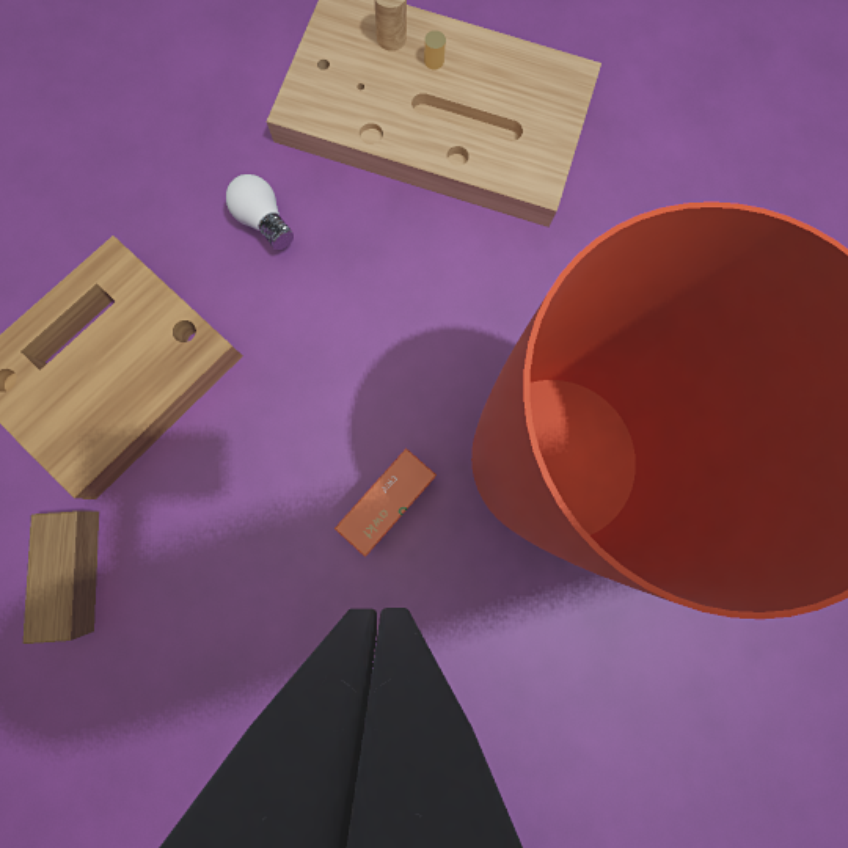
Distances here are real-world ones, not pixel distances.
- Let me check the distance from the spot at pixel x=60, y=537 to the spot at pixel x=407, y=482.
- Approximately 20 cm
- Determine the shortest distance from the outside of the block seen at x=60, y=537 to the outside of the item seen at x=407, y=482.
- Approximately 15 cm
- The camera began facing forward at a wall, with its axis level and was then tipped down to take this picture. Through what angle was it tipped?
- Approximately 80°
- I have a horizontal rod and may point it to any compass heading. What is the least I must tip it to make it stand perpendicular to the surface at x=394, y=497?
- Approximately 90°
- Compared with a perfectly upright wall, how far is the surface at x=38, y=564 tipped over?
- Approximately 90°
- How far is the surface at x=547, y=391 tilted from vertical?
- Approximately 90°
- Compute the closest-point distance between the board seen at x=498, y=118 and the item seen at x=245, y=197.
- Approximately 4 cm
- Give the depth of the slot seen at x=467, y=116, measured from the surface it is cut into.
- Approximately 1 cm
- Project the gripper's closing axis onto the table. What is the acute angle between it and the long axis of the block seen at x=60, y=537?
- Approximately 87°
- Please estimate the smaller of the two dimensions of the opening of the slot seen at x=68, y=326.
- Approximately 2 cm
